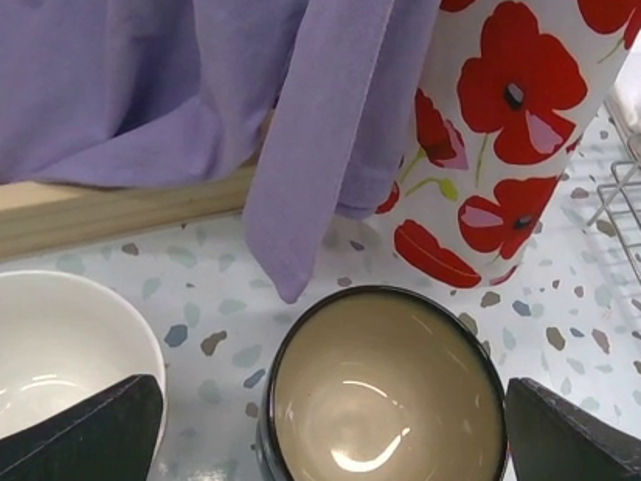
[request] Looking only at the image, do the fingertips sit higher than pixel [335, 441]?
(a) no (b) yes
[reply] b
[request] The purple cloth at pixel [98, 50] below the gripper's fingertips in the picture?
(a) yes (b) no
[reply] b
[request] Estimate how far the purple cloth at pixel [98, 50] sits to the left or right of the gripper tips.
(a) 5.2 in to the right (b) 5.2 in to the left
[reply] b
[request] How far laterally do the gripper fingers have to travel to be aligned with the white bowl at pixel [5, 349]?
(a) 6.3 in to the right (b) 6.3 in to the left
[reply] b
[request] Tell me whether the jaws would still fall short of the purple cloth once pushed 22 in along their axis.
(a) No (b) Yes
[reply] a
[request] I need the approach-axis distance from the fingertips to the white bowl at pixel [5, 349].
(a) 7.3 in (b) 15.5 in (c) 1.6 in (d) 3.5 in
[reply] d
